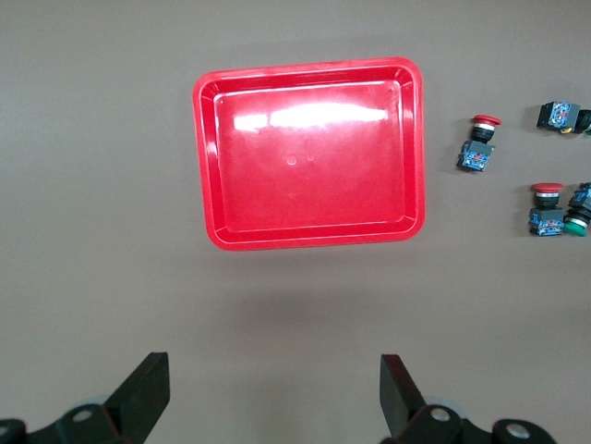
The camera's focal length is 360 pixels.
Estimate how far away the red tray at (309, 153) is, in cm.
52.9
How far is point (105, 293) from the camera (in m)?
0.596
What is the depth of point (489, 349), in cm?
59.6
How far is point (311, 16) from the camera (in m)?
0.519
